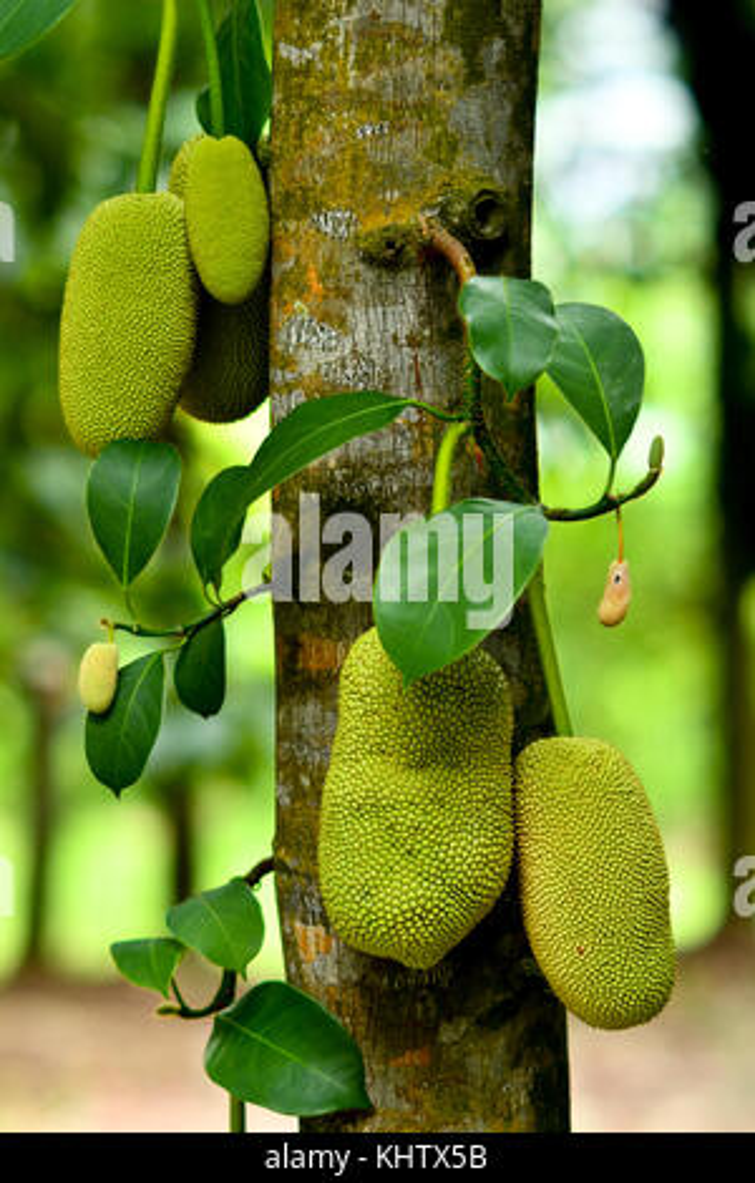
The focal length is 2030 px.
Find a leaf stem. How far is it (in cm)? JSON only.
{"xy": [197, 622], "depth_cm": 153.2}
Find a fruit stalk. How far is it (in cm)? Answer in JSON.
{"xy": [549, 653], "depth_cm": 137.9}
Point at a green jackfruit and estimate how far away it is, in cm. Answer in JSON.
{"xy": [416, 804], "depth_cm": 128.6}
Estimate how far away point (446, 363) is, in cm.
139.6
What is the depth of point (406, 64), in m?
1.412
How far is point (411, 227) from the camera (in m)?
1.383
